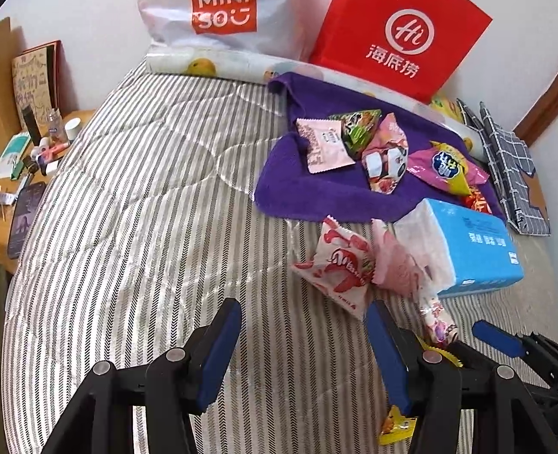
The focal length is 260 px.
Prompt: Please give distance of the spot at pixel (256, 419) from the red-and-white packet at pixel (337, 271). Answer in mm. Format: JSON
Response: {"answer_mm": 123}

Prompt: Tell me the distance from the viewpoint to the red-and-white packet at pixel (337, 271). Answer in mm. Format: JSON
Response: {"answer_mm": 193}

Prompt: Is the gap between the camera and the spot at pixel (291, 366) smaller than 90 millimetres? Format: JSON
Response: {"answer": false}

Prompt: Report the point-to-point distance between the spot at pixel (148, 198) and the spot at pixel (391, 249). Answer in mm. Format: JSON
Response: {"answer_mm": 206}

Prompt: How far into the scene is the spot at pixel (373, 160), counting from the camera? Answer in mm. Format: JSON
Response: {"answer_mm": 246}

Prompt: Does the spot at pixel (391, 249) sit beyond the 80 millimetres mark from the camera? Format: JSON
Response: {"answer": true}

Prompt: Estimate, in the real 3D scene, the distance from the spot at pixel (291, 366) to the spot at pixel (205, 19). Answer in mm. Format: JSON
Response: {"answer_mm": 410}

